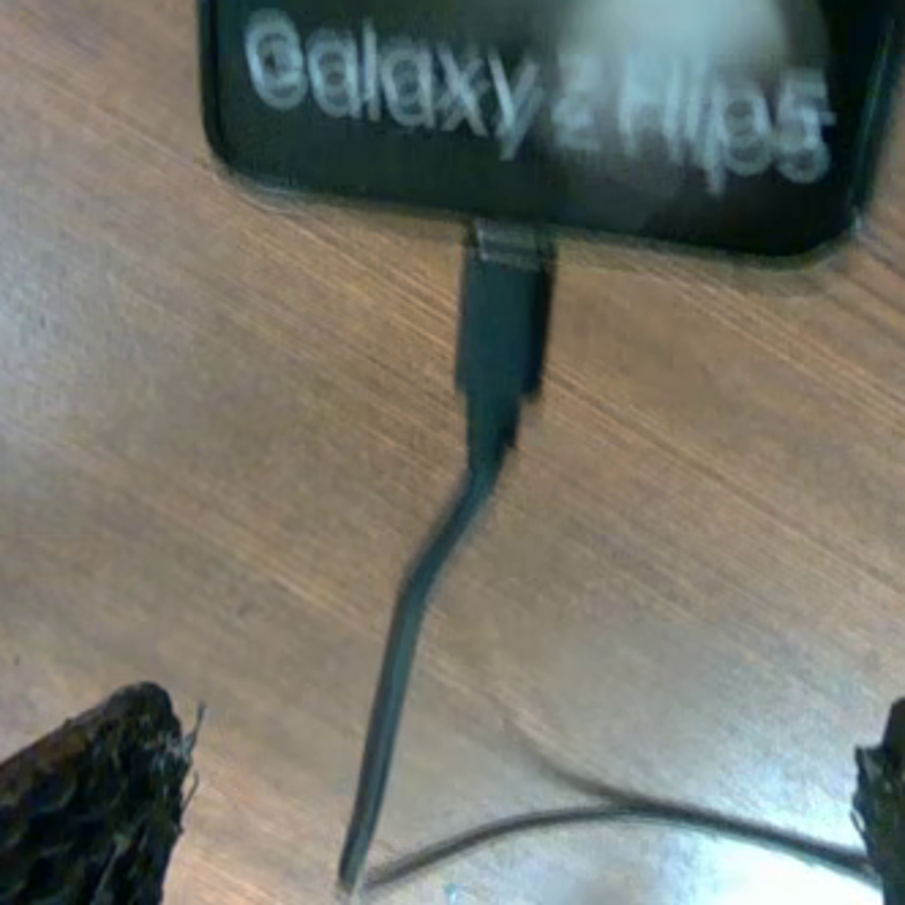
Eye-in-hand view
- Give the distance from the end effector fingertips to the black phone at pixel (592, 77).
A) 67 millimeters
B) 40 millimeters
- A)
